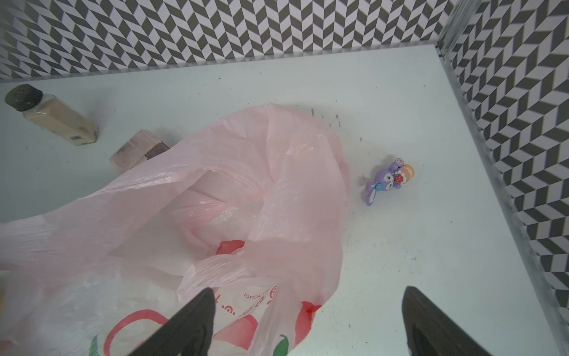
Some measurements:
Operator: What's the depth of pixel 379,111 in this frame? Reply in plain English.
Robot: I'd estimate 412 millimeters.
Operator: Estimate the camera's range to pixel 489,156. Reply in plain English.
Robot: Roughly 413 millimeters from the viewpoint.
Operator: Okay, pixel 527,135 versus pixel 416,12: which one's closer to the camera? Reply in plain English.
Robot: That would be pixel 527,135.
